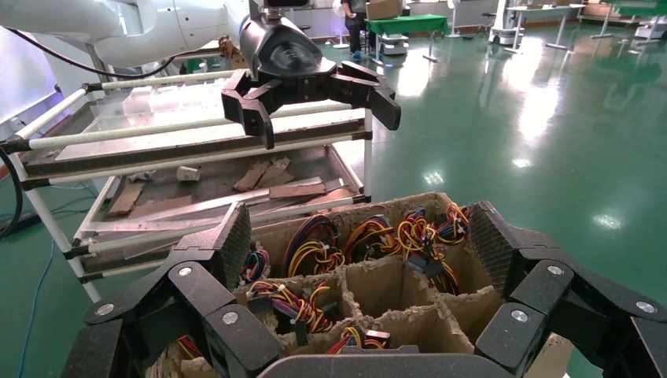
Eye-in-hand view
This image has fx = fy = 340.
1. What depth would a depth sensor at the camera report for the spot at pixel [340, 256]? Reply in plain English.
Maybe 1.5 feet.
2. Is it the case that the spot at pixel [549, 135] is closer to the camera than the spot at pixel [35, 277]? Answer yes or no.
No.
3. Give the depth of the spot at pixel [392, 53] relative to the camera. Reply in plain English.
That's 17.8 feet.
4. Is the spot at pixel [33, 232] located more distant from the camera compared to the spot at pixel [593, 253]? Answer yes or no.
Yes.
